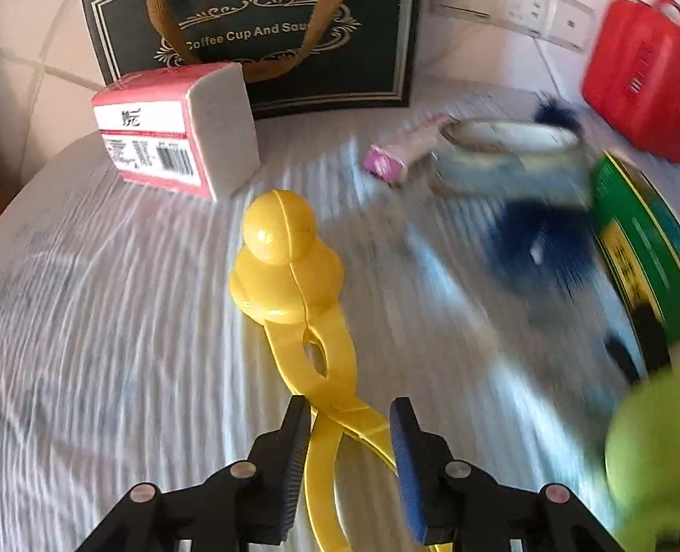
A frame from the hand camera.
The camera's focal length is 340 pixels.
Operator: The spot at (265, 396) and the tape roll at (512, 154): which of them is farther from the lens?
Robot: The tape roll at (512, 154).
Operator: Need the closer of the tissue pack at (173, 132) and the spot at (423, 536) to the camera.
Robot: The spot at (423, 536).
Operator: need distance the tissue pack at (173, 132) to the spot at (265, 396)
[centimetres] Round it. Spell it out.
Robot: Fifteen centimetres.
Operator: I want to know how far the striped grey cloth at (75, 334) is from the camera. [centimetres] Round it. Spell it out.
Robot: Fifteen centimetres.
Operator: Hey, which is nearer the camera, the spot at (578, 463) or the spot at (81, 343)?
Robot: The spot at (578, 463).
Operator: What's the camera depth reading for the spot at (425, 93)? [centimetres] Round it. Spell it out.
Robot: Thirty-three centimetres.
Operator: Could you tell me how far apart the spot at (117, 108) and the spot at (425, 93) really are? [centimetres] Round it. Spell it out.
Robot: Thirty centimetres.
